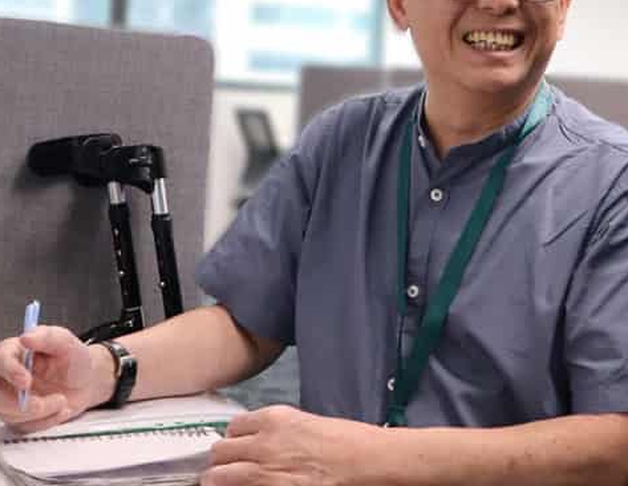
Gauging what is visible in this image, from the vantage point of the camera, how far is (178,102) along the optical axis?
1654mm

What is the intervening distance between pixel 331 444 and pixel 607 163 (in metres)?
0.43

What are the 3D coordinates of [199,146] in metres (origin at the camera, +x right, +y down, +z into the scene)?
(-0.15, -0.13, 1.69)

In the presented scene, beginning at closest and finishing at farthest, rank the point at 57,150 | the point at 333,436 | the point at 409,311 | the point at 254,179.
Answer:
the point at 333,436 < the point at 409,311 < the point at 57,150 < the point at 254,179

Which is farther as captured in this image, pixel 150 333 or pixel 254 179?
pixel 254 179

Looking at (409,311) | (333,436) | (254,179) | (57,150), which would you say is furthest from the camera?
(254,179)

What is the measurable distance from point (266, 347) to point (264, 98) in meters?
5.69

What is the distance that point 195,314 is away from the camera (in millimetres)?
1424

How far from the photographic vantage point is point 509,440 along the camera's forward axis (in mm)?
1126

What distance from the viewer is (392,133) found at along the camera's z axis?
141cm

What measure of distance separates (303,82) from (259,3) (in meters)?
2.44

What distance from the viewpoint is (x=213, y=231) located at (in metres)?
6.75

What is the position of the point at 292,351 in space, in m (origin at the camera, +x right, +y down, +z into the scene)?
(-0.02, 0.12, 1.48)

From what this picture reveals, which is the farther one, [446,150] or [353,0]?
[353,0]

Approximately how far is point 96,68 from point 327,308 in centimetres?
48

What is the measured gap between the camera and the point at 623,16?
18.7 feet

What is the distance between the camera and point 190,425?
48.3 inches

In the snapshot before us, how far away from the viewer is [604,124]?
1365 millimetres

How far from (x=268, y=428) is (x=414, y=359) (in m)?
0.24

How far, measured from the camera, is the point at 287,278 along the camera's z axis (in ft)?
4.67

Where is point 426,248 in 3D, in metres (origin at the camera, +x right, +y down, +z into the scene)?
(0.12, 0.01, 1.31)

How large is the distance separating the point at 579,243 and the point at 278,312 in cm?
36

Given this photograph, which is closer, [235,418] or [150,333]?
[235,418]
